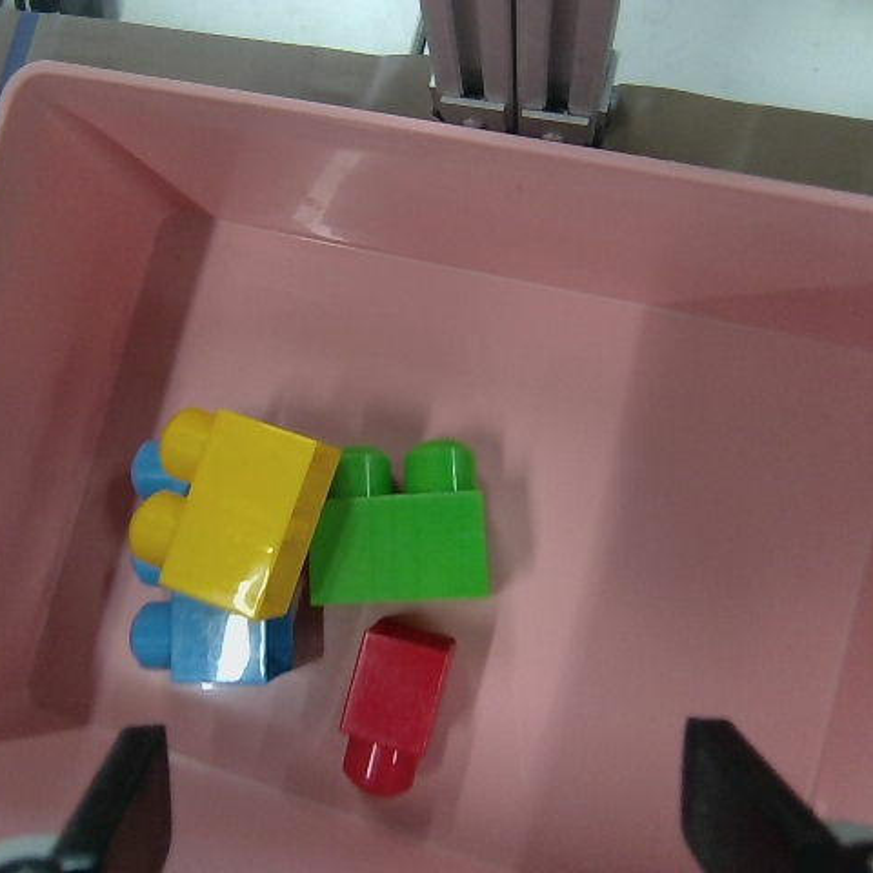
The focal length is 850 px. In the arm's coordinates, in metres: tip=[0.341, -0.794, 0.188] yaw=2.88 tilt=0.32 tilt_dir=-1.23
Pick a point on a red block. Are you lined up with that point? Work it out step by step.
Red block: at (401, 668)
Where the gripper would land: (475, 651)
Offset right in the image ≈ -0.024 m
Offset up in the image ≈ -0.003 m
Image right, in the arm's axes = (cos(yaw), sin(yaw)) = (cos(2.88), sin(2.88)) = (-0.966, 0.259)
Image up, in the arm's axes = (-sin(yaw), cos(yaw)) = (-0.259, -0.966)
Move = offset right × image right + offset up × image up = -0.024 × (-0.966, 0.259) + (-0.003) × (-0.259, -0.966) = (0.024, -0.003) m
Goal = tip + move = (0.341, -0.794) + (0.024, -0.003) = (0.365, -0.797) m
Length of the move = √(0.024² + (-0.003)²) = 0.024 m
Lined up (within 0.02 m)? 0.024 ≥ 0.02, so no
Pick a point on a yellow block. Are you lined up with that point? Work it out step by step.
Yellow block: at (228, 544)
Where the gripper would land: (475, 651)
Offset right in the image ≈ -0.074 m
Offset up in the image ≈ 0.041 m
Image right, in the arm's axes = (cos(yaw), sin(yaw)) = (cos(2.88), sin(2.88)) = (-0.966, 0.259)
Image up, in the arm's axes = (-sin(yaw), cos(yaw)) = (-0.259, -0.966)
Move = offset right × image right + offset up × image up = -0.074 × (-0.966, 0.259) + 0.041 × (-0.259, -0.966) = (0.061, -0.059) m
Goal = tip + move = (0.341, -0.794) + (0.061, -0.059) = (0.402, -0.853) m
Length of the move = √(0.061² + (-0.059)²) = 0.085 m
Lined up (within 0.02 m)? 0.085 ≥ 0.02, so no
